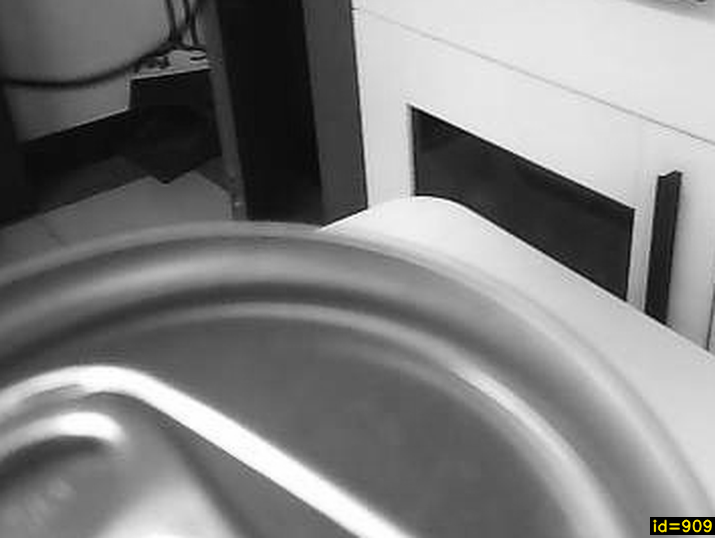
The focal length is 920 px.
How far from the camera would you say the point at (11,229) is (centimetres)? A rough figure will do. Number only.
238

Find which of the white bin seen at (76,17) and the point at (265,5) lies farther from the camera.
white bin seen at (76,17)

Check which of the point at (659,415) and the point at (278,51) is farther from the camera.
point at (278,51)

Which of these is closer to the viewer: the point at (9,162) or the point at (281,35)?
point at (281,35)

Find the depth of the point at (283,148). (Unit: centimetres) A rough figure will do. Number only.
208

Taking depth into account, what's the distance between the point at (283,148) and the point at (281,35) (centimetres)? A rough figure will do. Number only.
27

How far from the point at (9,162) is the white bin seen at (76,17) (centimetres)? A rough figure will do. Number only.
40

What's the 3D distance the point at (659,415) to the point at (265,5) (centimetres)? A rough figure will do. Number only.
153

